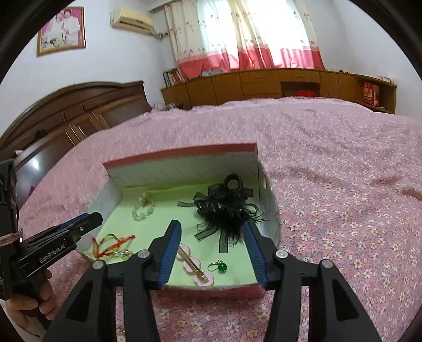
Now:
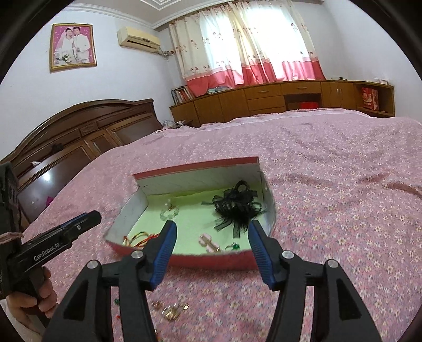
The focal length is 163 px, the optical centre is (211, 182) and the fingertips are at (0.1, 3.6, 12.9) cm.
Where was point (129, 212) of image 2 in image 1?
[99, 207]
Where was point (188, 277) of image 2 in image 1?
[161, 301]
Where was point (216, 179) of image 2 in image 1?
[200, 171]
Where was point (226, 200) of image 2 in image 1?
[211, 201]
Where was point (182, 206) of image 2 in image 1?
[158, 203]
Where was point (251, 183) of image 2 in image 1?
[245, 177]
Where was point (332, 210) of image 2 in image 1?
[346, 219]
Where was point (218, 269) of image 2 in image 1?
[198, 296]
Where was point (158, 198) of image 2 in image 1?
[132, 191]
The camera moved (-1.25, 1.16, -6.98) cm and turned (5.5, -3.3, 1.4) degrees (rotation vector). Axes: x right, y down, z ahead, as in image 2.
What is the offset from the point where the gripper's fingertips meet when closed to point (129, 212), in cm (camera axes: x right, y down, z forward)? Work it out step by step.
Same point in image 1: (99, 207)
Lens distortion: too large to triangulate
Estimated depth ~ 31.4 cm
Right of the camera ~ -17.6 cm
Down from the camera ~ 6.3 cm
Offset = (right, down, depth) - fingertips = (-17.6, 6.3, 31.4) - (0.1, 3.6, 12.9) = (-17.7, 2.7, 18.5) cm
Would the fingertips close on that exact spot? no
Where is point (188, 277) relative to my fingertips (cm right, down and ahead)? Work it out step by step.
Same point in image 1: (161, 301)
Lens distortion: too large to triangulate
Estimated depth ~ 19.3 cm
Right of the camera ~ -3.1 cm
Down from the camera ~ 12.9 cm
Offset = (right, down, depth) - fingertips = (-3.1, 12.9, 19.3) - (0.1, 3.6, 12.9) = (-3.2, 9.3, 6.4) cm
Would the fingertips close on that exact spot? no
